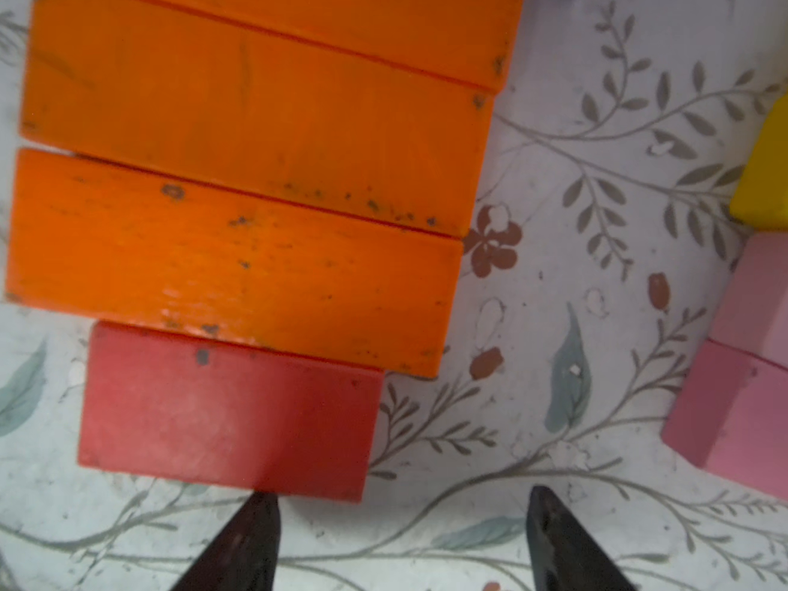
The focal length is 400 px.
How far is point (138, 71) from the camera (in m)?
0.08
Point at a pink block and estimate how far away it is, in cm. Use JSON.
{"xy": [758, 425], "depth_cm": 9.7}
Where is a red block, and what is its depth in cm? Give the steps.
Pixel: (199, 410)
Edge pixels: (85, 392), (370, 441)
Apparent size = √((370 - 85)² + (441 - 392)²) = 289 px
Actual size ≈ 6.0 cm
Distance from the camera = focal length · actual size / apparent size = 400 · 6.0 / 289 = 8.3 cm
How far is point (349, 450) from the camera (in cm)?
9.0
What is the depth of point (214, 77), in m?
0.08
